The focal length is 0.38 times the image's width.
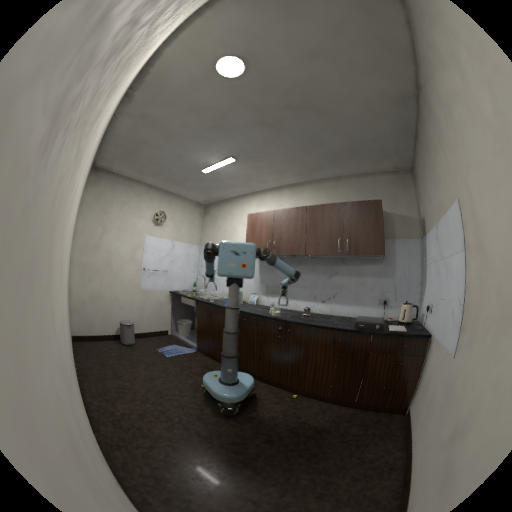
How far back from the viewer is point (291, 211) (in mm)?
2338

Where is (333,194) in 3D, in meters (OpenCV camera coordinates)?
(1.039, -0.824, 2.365)

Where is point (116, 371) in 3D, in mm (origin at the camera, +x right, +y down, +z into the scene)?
(-1620, 1342, 1551)

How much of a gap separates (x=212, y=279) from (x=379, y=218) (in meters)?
1.932

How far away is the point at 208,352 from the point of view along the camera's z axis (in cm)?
253.8

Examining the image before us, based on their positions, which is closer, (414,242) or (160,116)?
(160,116)

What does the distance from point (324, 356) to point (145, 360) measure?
222.3 centimetres

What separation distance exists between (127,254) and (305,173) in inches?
116.70

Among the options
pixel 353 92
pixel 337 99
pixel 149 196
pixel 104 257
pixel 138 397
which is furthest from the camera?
pixel 149 196

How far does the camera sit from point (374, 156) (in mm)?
1722

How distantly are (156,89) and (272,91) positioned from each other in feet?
3.141

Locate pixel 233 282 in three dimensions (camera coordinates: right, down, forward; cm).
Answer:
(-18.8, 22.2, 160.4)

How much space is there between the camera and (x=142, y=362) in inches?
77.16

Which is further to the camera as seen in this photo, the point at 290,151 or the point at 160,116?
the point at 290,151

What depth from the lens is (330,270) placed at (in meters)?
2.285

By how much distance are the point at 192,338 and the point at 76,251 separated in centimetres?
243.0

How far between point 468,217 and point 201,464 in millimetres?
2161

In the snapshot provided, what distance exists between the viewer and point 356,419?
1.147 meters

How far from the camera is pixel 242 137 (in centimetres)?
177.2

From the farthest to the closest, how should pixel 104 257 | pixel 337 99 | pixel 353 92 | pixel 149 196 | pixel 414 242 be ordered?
pixel 149 196 → pixel 104 257 → pixel 414 242 → pixel 337 99 → pixel 353 92

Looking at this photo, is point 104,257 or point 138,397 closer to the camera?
point 138,397

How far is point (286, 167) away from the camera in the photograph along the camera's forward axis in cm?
232.2

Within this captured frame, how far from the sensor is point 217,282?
134.80 inches
